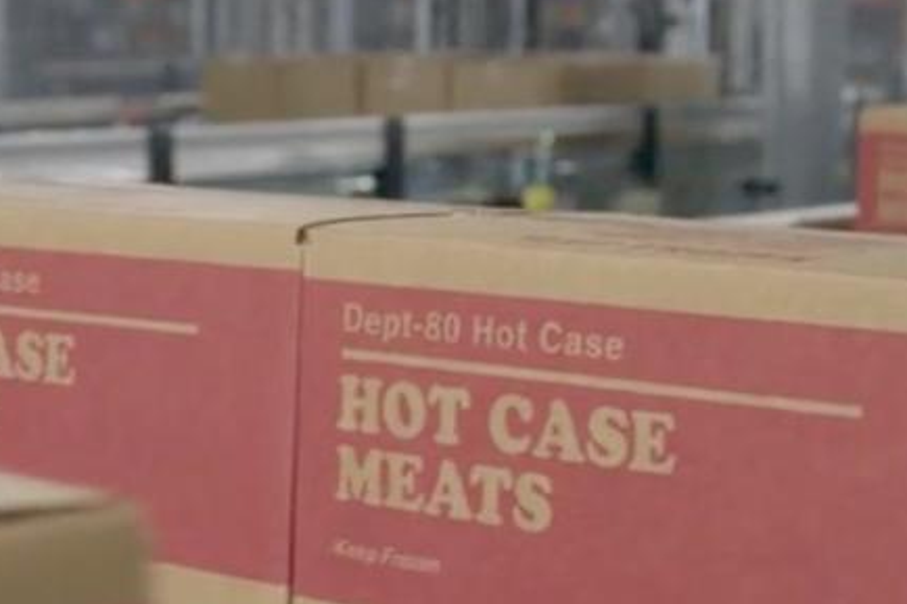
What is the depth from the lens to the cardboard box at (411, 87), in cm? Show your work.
Opposite edges: (361, 83), (449, 83)
Actual size parallel to the image plane ~ 19.3 cm
Apparent size = 449 - 361 = 88 px
Focal length ~ 2550 px
Distance from the camera = focal length * actual size / apparent size = 2550 * 19.3 / 88 = 559.3 cm
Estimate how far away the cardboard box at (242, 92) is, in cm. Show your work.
Opposite edges: (199, 87), (282, 87)
Actual size parallel to the image plane ~ 19.3 cm
Apparent size = 282 - 199 = 83 px
Distance from the camera = focal length * actual size / apparent size = 2550 * 19.3 / 83 = 593.0 cm
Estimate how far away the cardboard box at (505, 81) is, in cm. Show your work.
Opposite edges: (448, 84), (562, 79)
Actual size parallel to the image plane ~ 24.3 cm
Apparent size = sqrt((562 - 448)**2 + (84 - 79)**2) = 114 px
Distance from the camera = focal length * actual size / apparent size = 2550 * 24.3 / 114 = 543.6 cm
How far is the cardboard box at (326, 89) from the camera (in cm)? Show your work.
Opposite edges: (282, 85), (360, 85)
Actual size parallel to the image plane ~ 17.9 cm
Apparent size = 360 - 282 = 78 px
Distance from the camera = focal length * actual size / apparent size = 2550 * 17.9 / 78 = 585.2 cm
